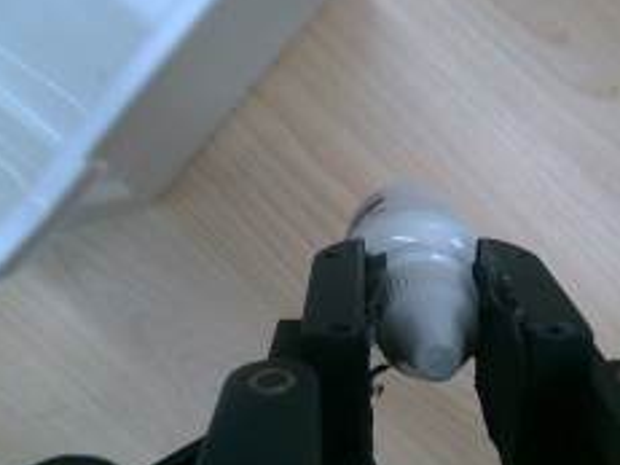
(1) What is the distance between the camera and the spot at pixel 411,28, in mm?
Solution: 257 mm
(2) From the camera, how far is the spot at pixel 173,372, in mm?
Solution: 284 mm
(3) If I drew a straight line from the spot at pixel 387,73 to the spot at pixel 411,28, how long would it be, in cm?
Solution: 2.2 cm
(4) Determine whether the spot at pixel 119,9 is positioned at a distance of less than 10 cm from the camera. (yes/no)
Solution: no
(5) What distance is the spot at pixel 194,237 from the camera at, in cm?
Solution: 27.5 cm
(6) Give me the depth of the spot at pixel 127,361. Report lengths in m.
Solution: 0.285 m
